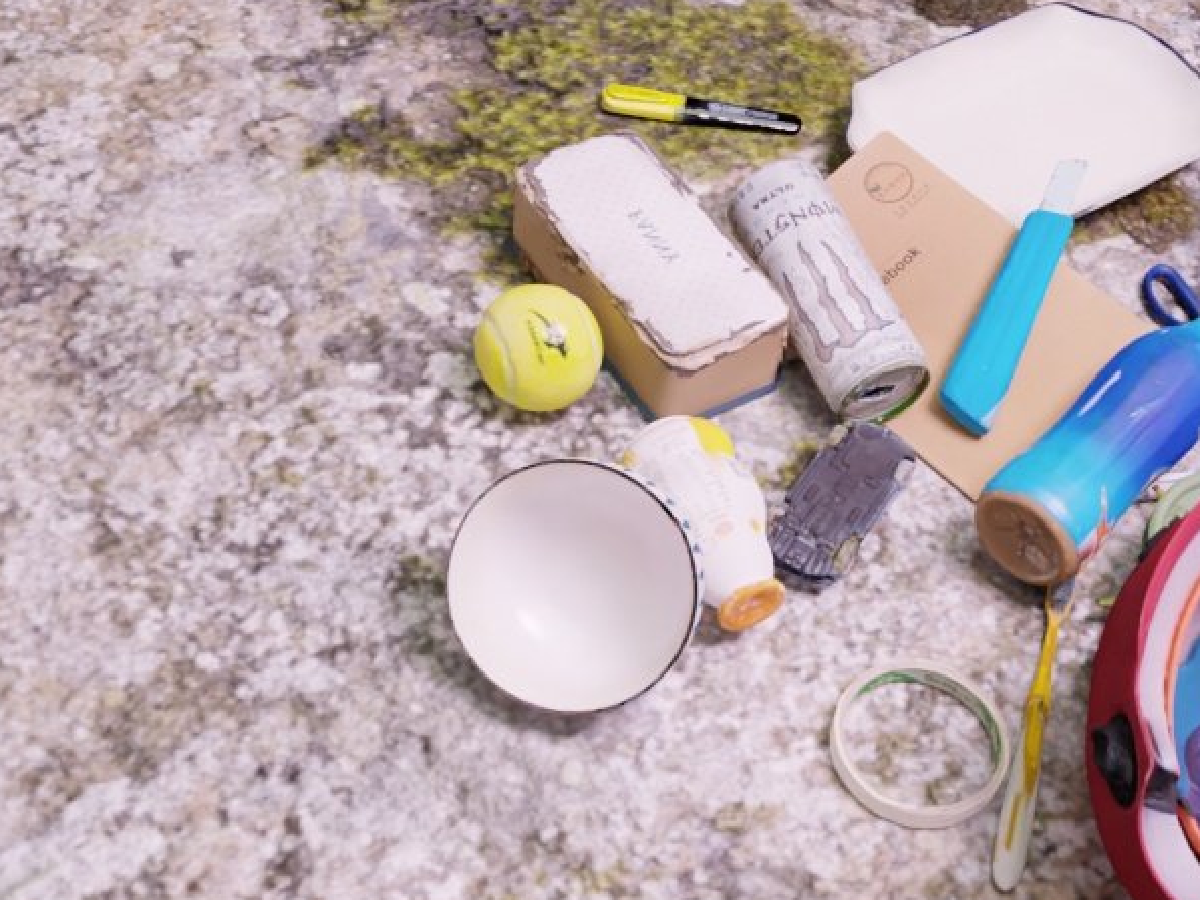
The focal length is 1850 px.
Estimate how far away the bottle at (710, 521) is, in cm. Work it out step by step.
Edges: (654, 421), (769, 617)
Real size: about 11.1 cm
Size in pixels = sqrt((769 - 654)^2 + (617 - 421)^2) = 227 px
Distance from the camera = focal length * real size / size in pixels = 1850 * 11.1 / 227 = 90.5 cm
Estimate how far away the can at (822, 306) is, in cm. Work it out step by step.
Edges: (756, 171), (895, 415)
Real size: about 15.2 cm
Size in pixels = sqrt((895 - 756)^2 + (415 - 171)^2) = 281 px
Distance from the camera = focal length * real size / size in pixels = 1850 * 15.2 / 281 = 100.1 cm
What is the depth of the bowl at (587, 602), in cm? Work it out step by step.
Edges: (445, 585), (699, 587)
Real size: about 11.7 cm
Size in pixels = sqrt((699 - 445)^2 + (587 - 585)^2) = 254 px
Distance from the camera = focal length * real size / size in pixels = 1850 * 11.7 / 254 = 85.2 cm
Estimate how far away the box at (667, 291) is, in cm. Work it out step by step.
Edges: (551, 150), (749, 400)
Real size: about 17.2 cm
Size in pixels = sqrt((749 - 551)^2 + (400 - 150)^2) = 319 px
Distance from the camera = focal length * real size / size in pixels = 1850 * 17.2 / 319 = 99.7 cm
